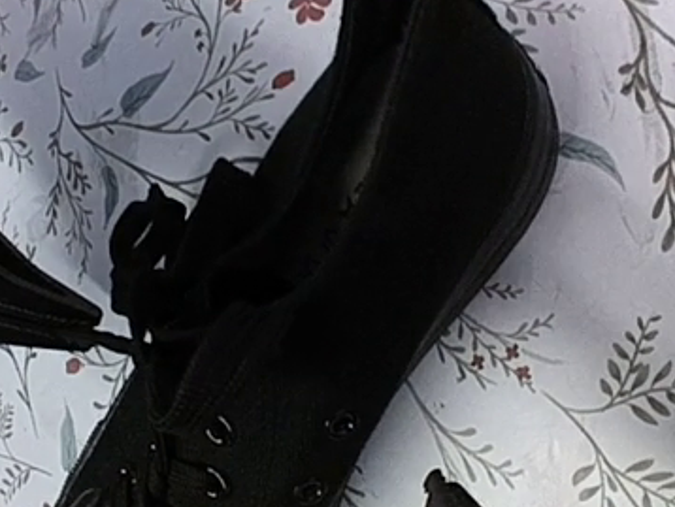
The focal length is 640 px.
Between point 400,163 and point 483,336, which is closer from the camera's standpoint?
point 400,163

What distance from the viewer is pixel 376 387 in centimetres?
14.5

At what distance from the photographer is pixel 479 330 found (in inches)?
6.80

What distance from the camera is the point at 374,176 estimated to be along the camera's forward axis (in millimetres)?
125

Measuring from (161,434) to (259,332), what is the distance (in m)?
0.05

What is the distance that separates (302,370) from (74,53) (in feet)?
0.73

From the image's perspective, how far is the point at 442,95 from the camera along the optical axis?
0.13 meters

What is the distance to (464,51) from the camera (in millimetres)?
127

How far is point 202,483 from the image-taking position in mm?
153

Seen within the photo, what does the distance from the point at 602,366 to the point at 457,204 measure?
6.1cm

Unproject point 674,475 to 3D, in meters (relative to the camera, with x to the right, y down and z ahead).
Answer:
(0.085, 0.057, 0.142)

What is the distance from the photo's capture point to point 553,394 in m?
0.16

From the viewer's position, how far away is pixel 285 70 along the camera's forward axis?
0.709ft

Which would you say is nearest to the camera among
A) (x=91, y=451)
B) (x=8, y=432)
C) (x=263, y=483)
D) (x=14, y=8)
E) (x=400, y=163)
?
(x=400, y=163)

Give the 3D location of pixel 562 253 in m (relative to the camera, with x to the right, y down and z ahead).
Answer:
(0.060, 0.001, 0.164)

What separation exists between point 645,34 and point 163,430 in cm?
16.7

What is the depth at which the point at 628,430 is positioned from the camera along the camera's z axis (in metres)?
0.15

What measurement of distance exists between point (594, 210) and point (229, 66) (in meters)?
0.14

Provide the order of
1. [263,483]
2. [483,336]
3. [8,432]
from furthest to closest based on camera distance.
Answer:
[8,432] → [483,336] → [263,483]

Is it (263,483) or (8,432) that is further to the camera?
(8,432)

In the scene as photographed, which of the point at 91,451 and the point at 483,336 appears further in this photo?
the point at 91,451

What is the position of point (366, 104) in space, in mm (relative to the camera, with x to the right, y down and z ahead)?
(7, -32, 137)

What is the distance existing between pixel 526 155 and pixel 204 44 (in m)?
0.15
